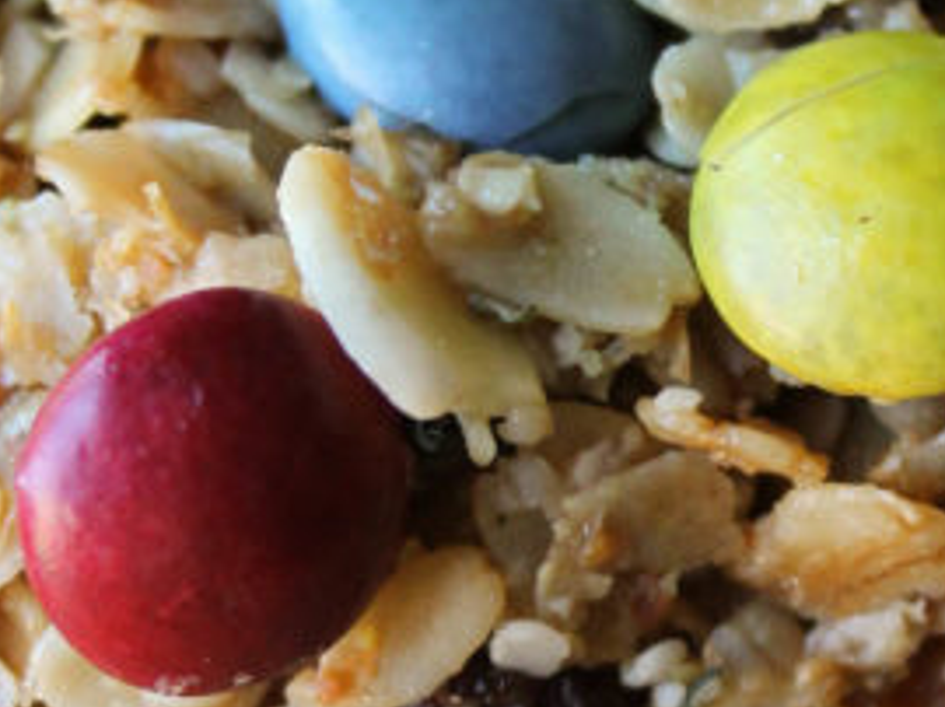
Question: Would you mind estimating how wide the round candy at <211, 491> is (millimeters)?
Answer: 13 mm

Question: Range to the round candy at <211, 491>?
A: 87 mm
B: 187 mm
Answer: B

